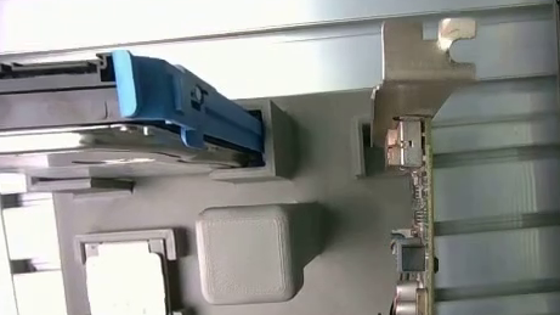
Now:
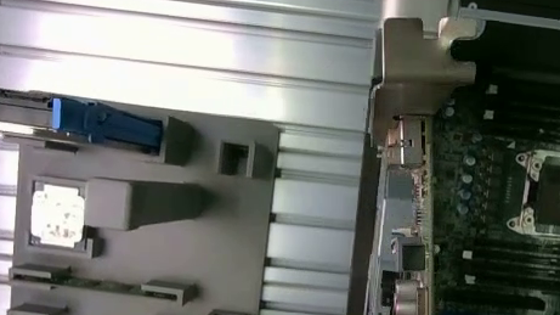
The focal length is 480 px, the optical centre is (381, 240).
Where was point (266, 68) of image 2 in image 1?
[382, 11]
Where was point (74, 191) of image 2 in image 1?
[143, 247]
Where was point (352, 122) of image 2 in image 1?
[532, 65]
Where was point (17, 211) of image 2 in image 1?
[67, 291]
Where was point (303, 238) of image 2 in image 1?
[483, 252]
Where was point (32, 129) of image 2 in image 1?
[77, 134]
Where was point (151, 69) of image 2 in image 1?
[218, 47]
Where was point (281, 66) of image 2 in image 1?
[408, 2]
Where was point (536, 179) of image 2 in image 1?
out of view
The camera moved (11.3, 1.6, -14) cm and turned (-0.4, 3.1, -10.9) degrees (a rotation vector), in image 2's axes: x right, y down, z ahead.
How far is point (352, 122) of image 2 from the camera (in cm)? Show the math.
In image 1: (532, 65)
Lens distortion: small
With the camera's turn undone = (532, 65) rotated by (0.4, -3.1, 10.9) degrees = (534, 93)
Parallax in x = 534 - 352 = 182 px
Pixels from centre = 534 - 381 = 153 px
Depth = (focal length × move right - pixels from centre × move ahead) / parallax = (480 × 11.3 - 153 × (-14)) / 182 = (5424 - (-2142)) / 182 = 7566 / 182 = 41.6 cm
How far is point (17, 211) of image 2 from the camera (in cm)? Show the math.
In image 1: (67, 291)
Lens distortion: small
With the camera's turn undone = (67, 291) rotated by (0.4, -3.1, 10.9) degrees = (25, 224)
Parallax in y = 224 - 211 = 13 px
Pixels from centre = 224 - 240 = -16 px
Depth = (focal length × move down - pixels from centre × move ahead) / parallax = (480 × 1.6 - (-16) × (-14)) / 13 = (768 - 224) / 13 = 544 / 13 = 41.8 cm
